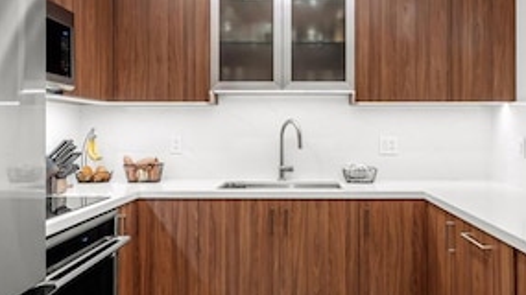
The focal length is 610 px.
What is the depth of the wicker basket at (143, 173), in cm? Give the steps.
Endpoints: (123, 167), (164, 167)
Real size ≈ 24.7 cm
Apparent size = 164 - 123 = 41 px
Distance = focal length · real size / apparent size = 610 · 24.7 / 41 = 367.5 cm
